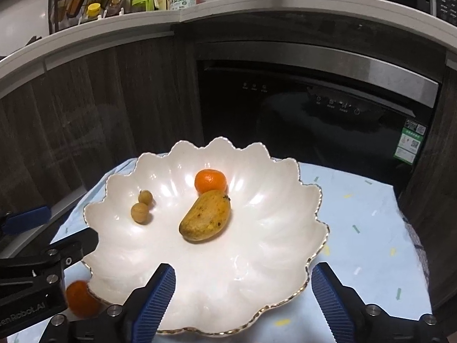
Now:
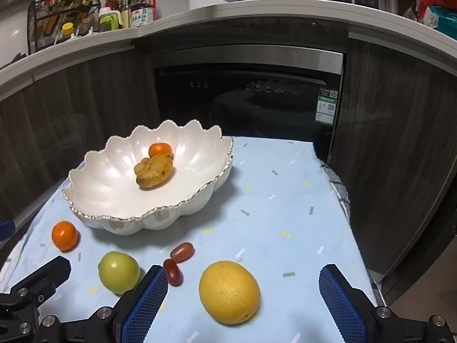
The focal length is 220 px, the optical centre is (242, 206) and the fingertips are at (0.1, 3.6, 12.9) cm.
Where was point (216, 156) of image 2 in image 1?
[290, 202]
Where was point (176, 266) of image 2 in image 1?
out of view
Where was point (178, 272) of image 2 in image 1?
out of view
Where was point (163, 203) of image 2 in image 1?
[219, 271]
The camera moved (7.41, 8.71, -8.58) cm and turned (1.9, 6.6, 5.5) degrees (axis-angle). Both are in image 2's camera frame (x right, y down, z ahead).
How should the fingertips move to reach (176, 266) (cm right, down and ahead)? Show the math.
Match in image 1: out of view, so can't triangulate
Estimated depth: about 22.8 cm
Right of the camera: about -7.3 cm
Down from the camera: about 6.6 cm
Offset = (right, down, depth) - fingertips = (-7.3, 6.6, 22.8) - (0.1, 3.6, 12.9) = (-7.4, 3.0, 9.9) cm
Between the fingers? no
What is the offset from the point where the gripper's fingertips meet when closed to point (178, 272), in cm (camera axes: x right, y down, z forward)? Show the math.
Match in image 1: out of view, so can't triangulate
Estimated depth: about 22.2 cm
Right of the camera: about -6.9 cm
Down from the camera: about 7.0 cm
Offset = (right, down, depth) - fingertips = (-6.9, 7.0, 22.2) - (0.1, 3.6, 12.9) = (-7.0, 3.4, 9.3) cm
Between the fingers? no
